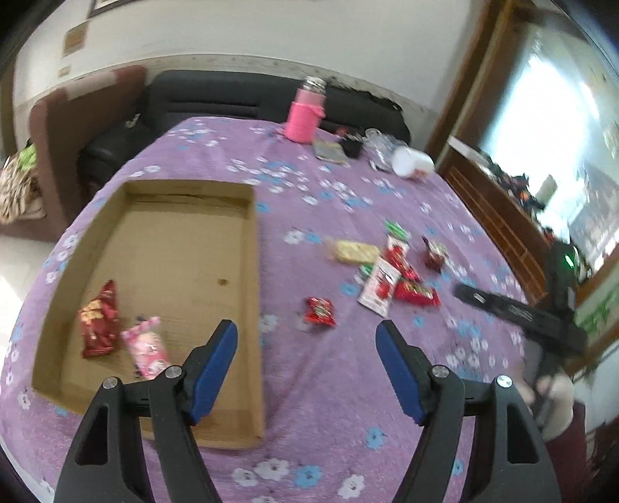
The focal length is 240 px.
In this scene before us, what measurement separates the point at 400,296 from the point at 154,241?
321mm

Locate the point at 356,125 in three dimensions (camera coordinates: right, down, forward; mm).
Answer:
(323, -895, 1371)

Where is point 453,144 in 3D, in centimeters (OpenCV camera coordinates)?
(93.8, -74.4, 117.7)

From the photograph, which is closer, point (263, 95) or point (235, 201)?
point (235, 201)

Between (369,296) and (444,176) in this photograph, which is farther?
(444,176)

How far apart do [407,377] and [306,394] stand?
0.475 feet

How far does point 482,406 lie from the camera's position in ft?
0.164

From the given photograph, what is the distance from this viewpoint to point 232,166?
40.7 cm

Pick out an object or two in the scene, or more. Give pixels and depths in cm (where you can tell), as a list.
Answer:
- cardboard box (253, 271): 22.8 cm
- dark red bag (99, 321)
- pink packet (147, 348): 15.6 cm
- small red packet (320, 310): 23.8 cm

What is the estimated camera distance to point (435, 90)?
134.5 cm

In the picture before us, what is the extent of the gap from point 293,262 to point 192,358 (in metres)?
0.218

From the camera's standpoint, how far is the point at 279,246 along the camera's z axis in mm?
303

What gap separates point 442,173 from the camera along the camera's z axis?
136.2 centimetres

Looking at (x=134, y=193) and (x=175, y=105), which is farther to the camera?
(x=175, y=105)

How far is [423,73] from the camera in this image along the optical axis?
1.246 m

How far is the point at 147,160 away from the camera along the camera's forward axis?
13.95 inches

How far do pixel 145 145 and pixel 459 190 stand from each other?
189.8 cm

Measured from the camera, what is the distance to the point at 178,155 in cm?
39.2
